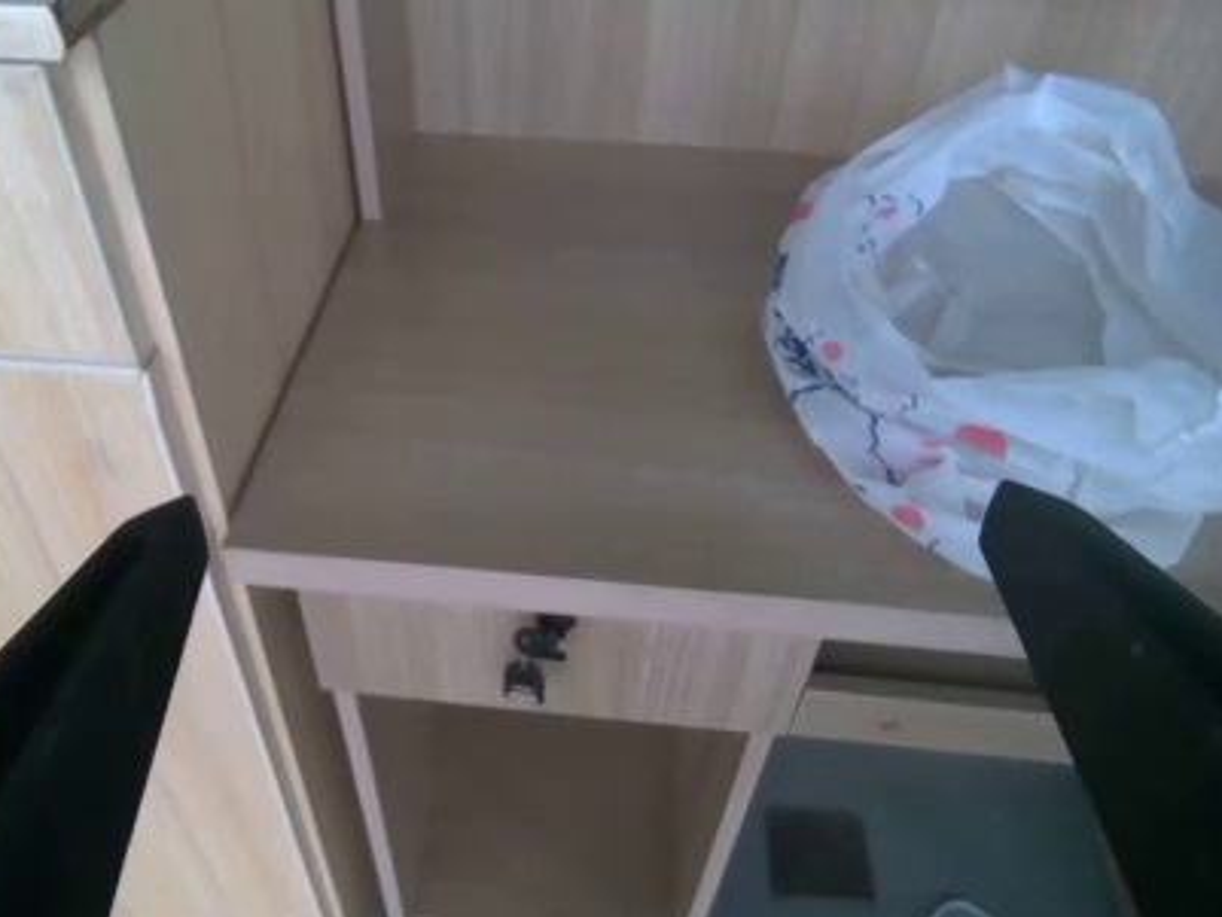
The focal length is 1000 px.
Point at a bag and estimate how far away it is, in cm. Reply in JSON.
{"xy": [1046, 290], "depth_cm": 61.7}
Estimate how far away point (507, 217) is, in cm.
68.8
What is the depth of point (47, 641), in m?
0.098
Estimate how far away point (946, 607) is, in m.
0.479
